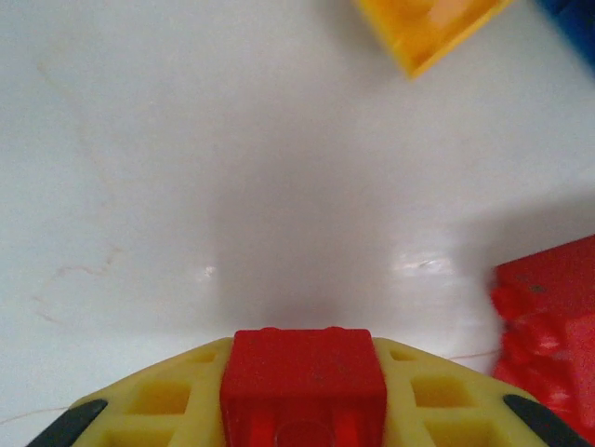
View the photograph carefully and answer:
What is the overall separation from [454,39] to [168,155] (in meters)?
0.077

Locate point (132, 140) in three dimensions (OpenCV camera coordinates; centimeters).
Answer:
(-4.7, -2.3, 10.3)

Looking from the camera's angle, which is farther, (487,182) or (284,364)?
(487,182)

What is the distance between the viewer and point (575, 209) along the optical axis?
107 mm

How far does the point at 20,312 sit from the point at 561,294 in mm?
159

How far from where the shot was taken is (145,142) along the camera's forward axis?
0.337 ft

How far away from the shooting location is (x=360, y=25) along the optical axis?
9.4cm

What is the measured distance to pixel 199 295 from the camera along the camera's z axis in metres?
0.116

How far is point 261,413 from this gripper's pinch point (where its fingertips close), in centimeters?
2.7

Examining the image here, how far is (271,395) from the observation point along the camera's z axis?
0.219ft

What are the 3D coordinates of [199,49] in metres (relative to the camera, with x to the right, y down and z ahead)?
(-0.026, -0.046, 0.096)

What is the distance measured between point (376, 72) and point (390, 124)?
1.4 centimetres

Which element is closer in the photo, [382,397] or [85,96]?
[382,397]

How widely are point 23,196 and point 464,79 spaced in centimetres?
13.0

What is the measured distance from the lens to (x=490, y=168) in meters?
0.104

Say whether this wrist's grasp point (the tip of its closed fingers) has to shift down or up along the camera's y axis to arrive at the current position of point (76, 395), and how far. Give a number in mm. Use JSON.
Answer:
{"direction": "down", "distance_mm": 26}

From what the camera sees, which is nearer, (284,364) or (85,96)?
(284,364)

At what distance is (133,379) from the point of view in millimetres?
69

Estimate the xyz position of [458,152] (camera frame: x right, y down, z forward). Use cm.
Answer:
(4.5, -2.0, 10.3)

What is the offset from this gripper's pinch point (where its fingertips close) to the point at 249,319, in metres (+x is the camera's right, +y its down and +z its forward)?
(-0.017, -0.004, 0.025)

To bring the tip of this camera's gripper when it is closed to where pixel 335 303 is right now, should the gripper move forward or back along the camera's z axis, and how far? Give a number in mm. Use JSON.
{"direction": "forward", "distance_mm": 23}

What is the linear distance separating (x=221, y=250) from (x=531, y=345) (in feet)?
0.287

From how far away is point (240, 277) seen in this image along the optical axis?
4.50 inches

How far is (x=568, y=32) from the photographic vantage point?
3.49 inches
